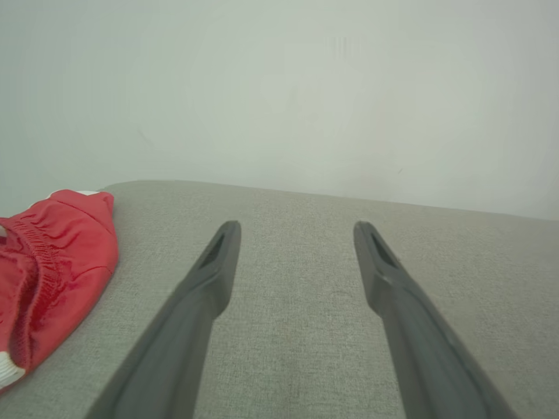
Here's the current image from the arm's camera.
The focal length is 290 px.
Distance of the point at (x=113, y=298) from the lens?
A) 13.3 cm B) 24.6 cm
B
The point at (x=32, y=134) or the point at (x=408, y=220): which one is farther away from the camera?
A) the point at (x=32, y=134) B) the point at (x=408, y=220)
A
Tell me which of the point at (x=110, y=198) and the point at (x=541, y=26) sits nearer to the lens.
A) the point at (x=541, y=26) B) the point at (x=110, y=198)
B
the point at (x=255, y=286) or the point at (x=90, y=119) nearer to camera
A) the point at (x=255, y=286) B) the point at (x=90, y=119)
A
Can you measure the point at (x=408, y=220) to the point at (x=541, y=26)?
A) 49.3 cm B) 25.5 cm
A
